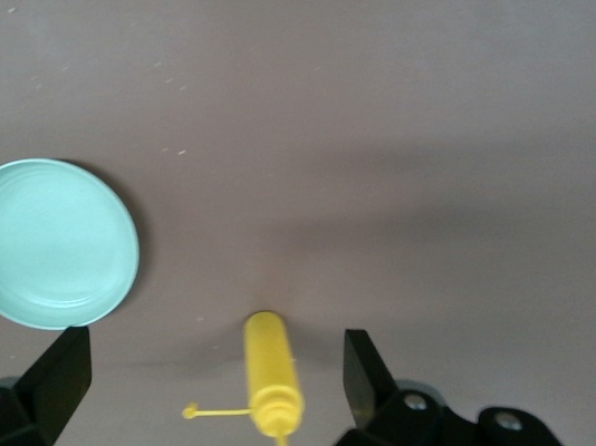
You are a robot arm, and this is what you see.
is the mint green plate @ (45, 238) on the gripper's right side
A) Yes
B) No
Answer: B
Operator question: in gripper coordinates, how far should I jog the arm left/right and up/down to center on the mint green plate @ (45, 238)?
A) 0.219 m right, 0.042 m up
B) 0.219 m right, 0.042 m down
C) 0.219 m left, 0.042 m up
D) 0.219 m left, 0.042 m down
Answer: D
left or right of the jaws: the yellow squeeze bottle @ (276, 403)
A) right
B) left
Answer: A
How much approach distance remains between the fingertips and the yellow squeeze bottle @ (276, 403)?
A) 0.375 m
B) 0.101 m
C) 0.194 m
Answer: C
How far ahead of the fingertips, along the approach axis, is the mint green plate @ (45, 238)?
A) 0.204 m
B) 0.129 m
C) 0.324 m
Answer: C
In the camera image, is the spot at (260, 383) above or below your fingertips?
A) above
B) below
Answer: B
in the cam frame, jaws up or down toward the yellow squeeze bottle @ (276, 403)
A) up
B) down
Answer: B
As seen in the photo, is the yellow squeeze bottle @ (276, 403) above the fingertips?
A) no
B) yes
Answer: A
